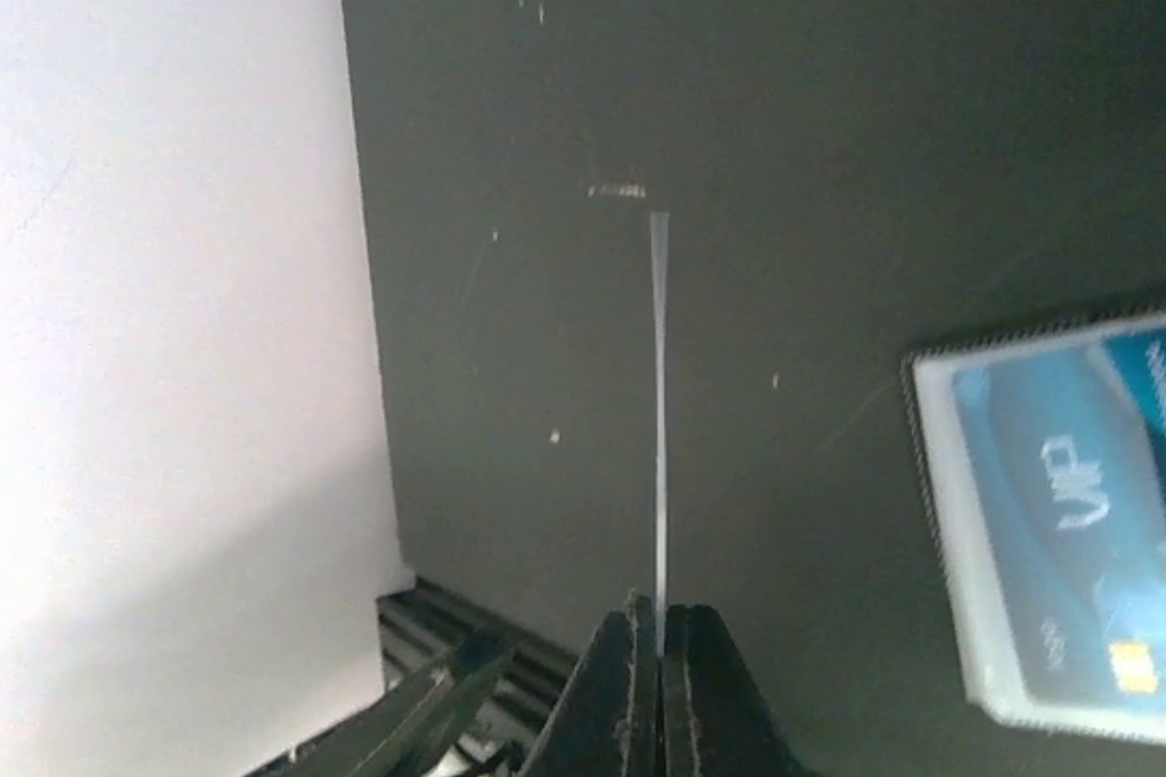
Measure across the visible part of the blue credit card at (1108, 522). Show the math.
Physical size ≈ 8.5 cm
Edge pixels: (1066, 347), (1155, 712)
Size in pixels = √((1155 - 1066)² + (712 - 347)²) = 376 px
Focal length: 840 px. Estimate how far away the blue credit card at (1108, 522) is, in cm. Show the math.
Distance = focal length × physical size / size in pixels = 840 × 8.5 / 376 = 19.0 cm
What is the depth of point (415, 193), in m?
0.53
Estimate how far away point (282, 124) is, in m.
0.64
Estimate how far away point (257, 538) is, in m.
0.62
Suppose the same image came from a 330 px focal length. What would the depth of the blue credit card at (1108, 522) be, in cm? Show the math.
Distance = focal length × physical size / size in pixels = 330 × 8.5 / 376 = 7.5 cm
